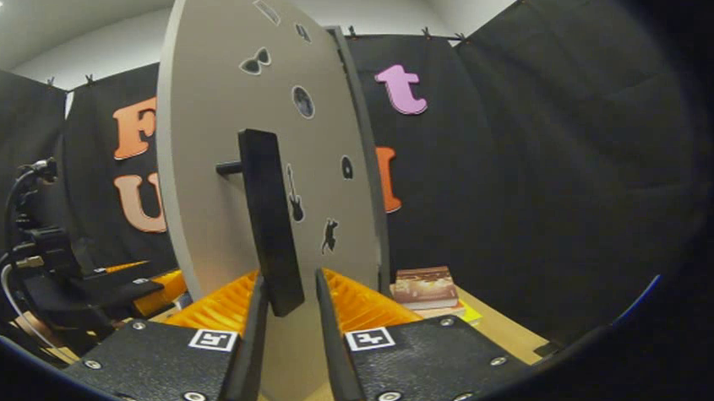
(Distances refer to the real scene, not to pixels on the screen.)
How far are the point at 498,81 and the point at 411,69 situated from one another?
40.3cm

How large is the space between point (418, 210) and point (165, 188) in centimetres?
89.2

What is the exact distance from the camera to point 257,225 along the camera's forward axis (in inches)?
4.69

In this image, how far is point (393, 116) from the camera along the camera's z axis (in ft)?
3.073

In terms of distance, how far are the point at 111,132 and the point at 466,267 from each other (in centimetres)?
157.3

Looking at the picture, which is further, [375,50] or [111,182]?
[375,50]

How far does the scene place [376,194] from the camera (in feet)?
1.121

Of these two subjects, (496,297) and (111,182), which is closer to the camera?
(111,182)

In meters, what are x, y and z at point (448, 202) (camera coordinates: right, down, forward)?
(0.338, 0.015, 0.952)

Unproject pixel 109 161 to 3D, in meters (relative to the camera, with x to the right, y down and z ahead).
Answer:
(-0.973, -0.146, 0.725)

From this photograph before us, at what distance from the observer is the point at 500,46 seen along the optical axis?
86.5 cm

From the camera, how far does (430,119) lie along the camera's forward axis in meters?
0.953

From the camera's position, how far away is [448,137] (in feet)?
3.145

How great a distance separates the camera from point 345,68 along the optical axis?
13.55 inches

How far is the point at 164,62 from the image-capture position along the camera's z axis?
9.4 centimetres

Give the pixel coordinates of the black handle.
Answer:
[269,229]

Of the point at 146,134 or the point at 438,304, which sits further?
the point at 146,134

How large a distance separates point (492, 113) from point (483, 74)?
0.205 meters
